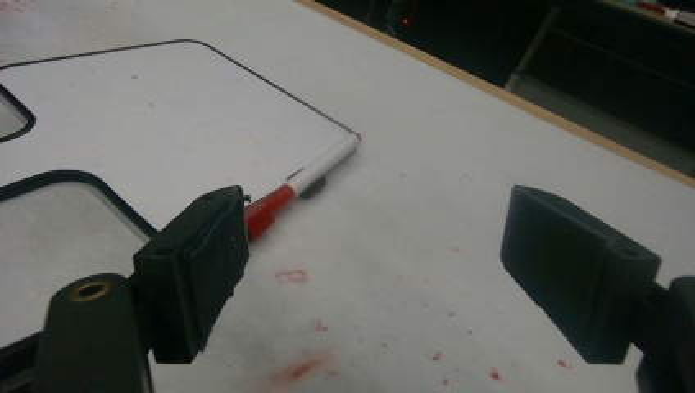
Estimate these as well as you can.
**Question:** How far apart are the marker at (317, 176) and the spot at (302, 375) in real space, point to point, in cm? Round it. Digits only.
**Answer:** 11

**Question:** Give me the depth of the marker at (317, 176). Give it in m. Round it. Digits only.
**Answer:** 0.22

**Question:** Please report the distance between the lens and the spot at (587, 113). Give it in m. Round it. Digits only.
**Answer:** 1.39

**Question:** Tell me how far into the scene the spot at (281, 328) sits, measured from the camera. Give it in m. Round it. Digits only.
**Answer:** 0.15

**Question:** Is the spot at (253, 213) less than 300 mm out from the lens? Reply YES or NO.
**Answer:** YES

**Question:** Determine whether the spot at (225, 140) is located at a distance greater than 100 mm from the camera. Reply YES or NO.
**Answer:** YES

